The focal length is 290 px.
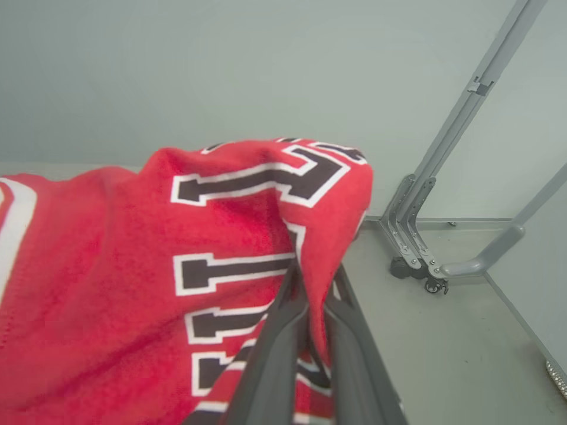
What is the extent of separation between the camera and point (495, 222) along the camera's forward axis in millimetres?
1033

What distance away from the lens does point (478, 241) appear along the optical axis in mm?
999

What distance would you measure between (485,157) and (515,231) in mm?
237

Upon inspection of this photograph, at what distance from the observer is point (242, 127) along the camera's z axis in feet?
2.01

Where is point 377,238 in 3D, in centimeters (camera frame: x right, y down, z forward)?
(29.6, 8.2, 89.6)

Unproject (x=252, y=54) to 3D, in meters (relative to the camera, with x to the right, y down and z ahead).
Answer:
(-0.054, -0.276, 0.531)

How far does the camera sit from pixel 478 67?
60.1 cm

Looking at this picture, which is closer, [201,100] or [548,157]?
[201,100]

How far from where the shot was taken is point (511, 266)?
25.71 inches

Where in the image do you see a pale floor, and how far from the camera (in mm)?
[450, 355], 637 mm

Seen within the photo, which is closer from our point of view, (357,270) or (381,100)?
(381,100)

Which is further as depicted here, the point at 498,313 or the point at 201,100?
the point at 498,313

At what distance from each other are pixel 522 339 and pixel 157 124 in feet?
3.41

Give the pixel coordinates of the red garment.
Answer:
(108, 265)

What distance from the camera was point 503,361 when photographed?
0.65 meters

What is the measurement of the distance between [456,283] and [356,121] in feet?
1.90

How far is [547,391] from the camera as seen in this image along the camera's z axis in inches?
23.95

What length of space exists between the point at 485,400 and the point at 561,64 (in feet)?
2.60

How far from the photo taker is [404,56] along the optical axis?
57.0cm
